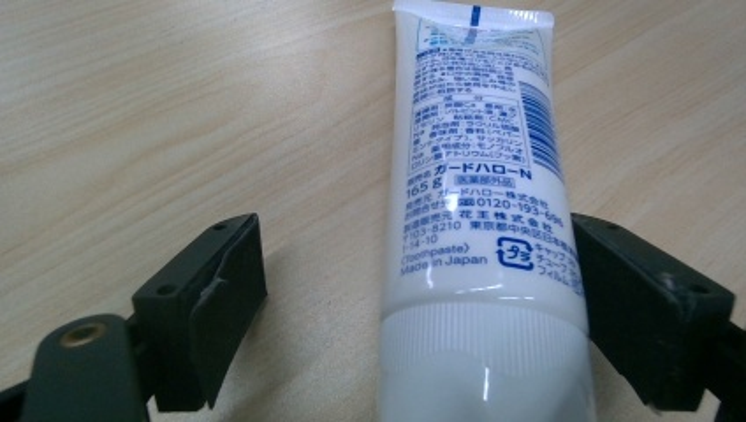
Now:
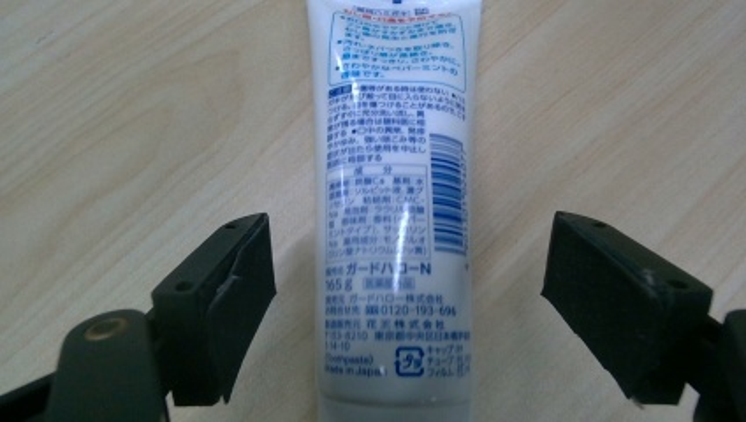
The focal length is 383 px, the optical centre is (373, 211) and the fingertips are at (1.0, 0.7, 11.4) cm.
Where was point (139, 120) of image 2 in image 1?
[227, 90]
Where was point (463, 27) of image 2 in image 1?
[539, 33]
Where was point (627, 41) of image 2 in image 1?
[694, 73]
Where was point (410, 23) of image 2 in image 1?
[488, 33]
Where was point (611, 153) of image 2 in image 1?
[699, 160]
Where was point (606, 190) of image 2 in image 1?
[700, 192]
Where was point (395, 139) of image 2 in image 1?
[485, 80]
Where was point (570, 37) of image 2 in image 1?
[637, 66]
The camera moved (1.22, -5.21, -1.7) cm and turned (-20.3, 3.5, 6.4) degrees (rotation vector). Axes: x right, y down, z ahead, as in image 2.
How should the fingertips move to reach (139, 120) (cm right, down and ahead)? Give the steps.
Match in image 1: (227, 90)
Lens distortion: small
Without the rotation = (227, 90) rotated by (20.3, -3.5, -6.4) degrees = (142, -68)
Parallax in y = -68 − 120 = -188 px
Pixels from centre = -68 − 211 = -279 px
Depth = (focal length × move down − pixels from centre × move ahead) ÷ parallax = (383 × (-5.21) − (-279) × (-1.7)) ÷ (-188) = (-1995.43 − 474.3) ÷ (-188) = -2469.73 ÷ (-188) = 13.1 cm
Right of the camera = (x − centre x) × depth ÷ focal length = (139 − 373) × 13.1 ÷ 383 = -8.0 cm
Down from the camera = (y − centre y) × depth ÷ focal length = (120 − 211) × 13.1 ÷ 383 = -3.1 cm
Offset = (right, down, depth) − fingertips = (-8.0, -3.1, 13.1) − (1.0, 0.7, 11.4) = (-9.0, -3.8, 1.7) cm
Between the fingers? no
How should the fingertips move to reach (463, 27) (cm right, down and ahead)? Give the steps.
Match in image 1: (539, 33)
Lens distortion: small
Without the rotation = (539, 33) rotated by (20.3, -3.5, -6.4) degrees = (521, -190)
Parallax in y = -190 − 27 = -217 px
Pixels from centre = -190 − 211 = -401 px
Depth = (focal length × move down − pixels from centre × move ahead) ÷ parallax = (383 × (-5.21) − (-401) × (-1.7)) ÷ (-217) = (-1995.43 − 681.7) ÷ (-217) = -2677.13 ÷ (-217) = 12.3 cm
Right of the camera = (x − centre x) × depth ÷ focal length = (463 − 373) × 12.3 ÷ 383 = 2.9 cm
Down from the camera = (y − centre y) × depth ÷ focal length = (27 − 211) × 12.3 ÷ 383 = -5.9 cm
Offset = (right, down, depth) − fingertips = (2.9, -5.9, 12.3) − (1.0, 0.7, 11.4) = (1.9, -6.6, 0.9) cm
Between the fingers? no
